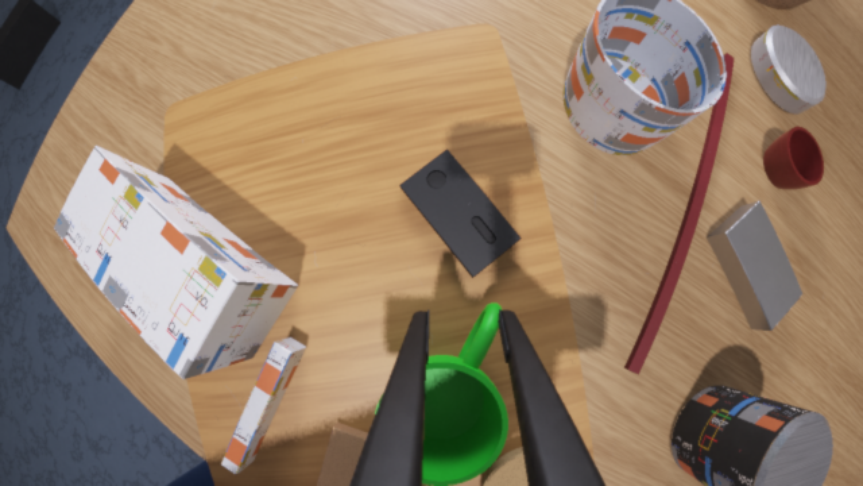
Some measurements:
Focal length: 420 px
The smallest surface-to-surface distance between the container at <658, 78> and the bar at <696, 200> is 0.042 m.
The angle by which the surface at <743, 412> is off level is 90°.
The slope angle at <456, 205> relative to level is 0°.
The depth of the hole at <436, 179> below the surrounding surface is 0.004 m.
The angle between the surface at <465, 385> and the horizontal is 0°.
